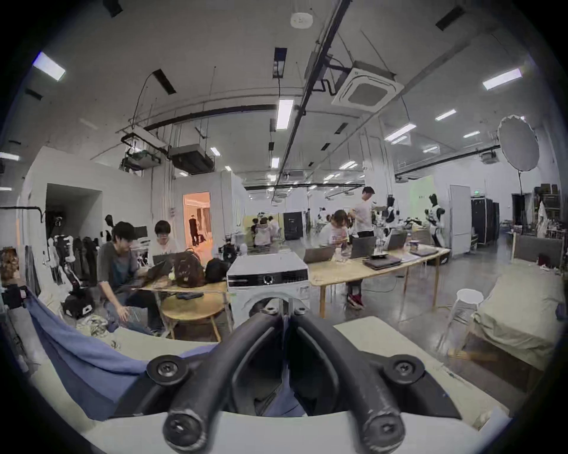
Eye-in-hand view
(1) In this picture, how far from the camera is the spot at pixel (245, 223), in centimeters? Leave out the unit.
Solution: 700.2
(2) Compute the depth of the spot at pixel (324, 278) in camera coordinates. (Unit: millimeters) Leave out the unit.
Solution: 1204
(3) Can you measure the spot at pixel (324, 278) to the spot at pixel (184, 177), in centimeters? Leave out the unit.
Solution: 632.1
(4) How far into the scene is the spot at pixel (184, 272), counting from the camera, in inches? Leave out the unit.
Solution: 43.5
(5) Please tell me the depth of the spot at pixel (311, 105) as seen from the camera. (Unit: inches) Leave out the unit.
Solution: 198.6
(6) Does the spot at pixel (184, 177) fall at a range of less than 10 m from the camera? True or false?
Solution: True.
